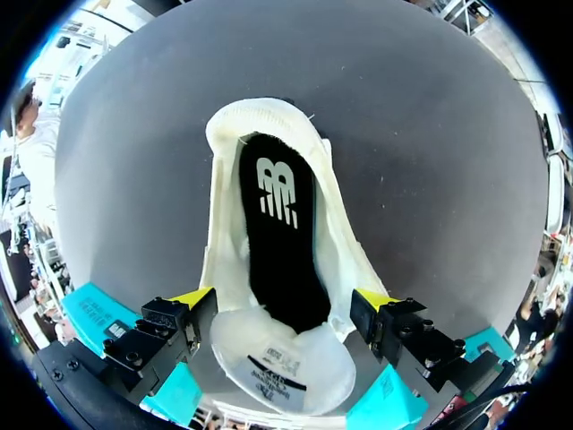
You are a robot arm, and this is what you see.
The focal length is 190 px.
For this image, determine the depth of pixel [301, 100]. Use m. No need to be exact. 0.17
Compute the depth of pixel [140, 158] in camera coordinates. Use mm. 202
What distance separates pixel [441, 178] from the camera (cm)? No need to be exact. 16
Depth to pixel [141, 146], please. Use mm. 198
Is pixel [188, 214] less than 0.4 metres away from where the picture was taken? Yep
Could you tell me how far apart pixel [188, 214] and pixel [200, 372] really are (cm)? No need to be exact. 37
